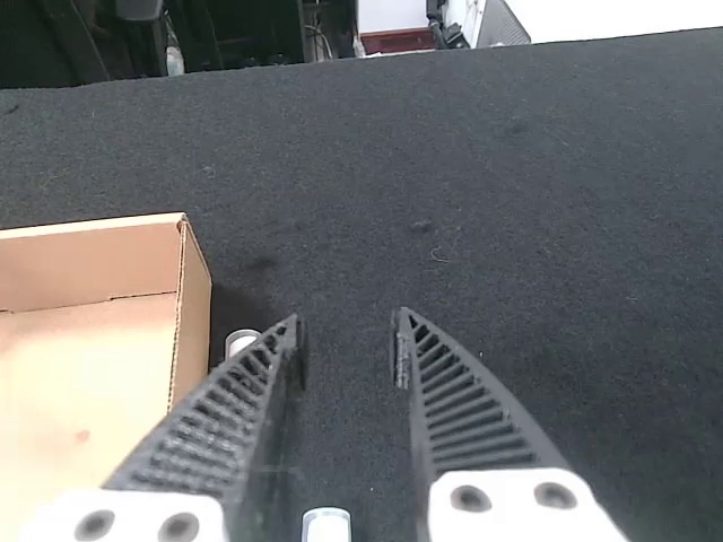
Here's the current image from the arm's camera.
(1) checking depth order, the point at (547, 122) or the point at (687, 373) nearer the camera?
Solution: the point at (687, 373)
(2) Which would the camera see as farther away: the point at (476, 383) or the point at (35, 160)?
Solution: the point at (35, 160)
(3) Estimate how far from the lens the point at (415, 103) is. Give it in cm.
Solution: approximately 35.9 centimetres
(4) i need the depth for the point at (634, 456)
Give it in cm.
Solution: approximately 20.6 centimetres
